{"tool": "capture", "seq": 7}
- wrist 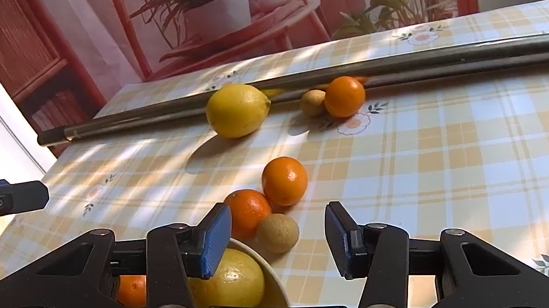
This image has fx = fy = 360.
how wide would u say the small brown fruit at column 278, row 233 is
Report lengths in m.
0.026 m

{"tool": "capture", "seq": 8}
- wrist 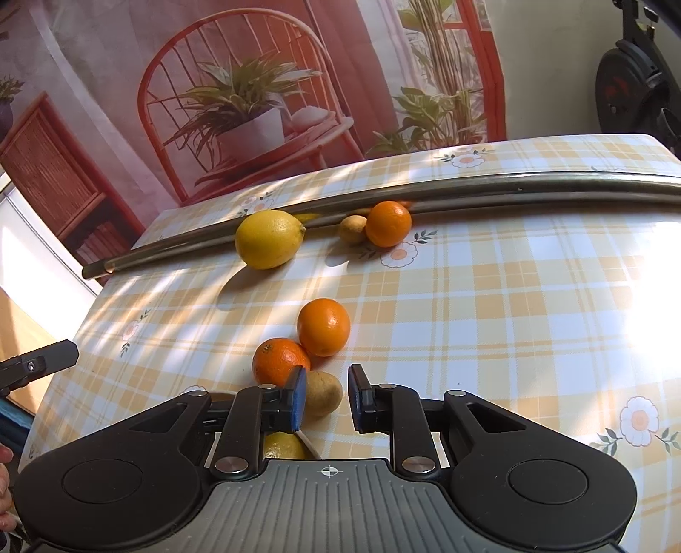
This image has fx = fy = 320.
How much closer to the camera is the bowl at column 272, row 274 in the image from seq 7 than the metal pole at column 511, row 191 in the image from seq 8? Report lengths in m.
0.030 m

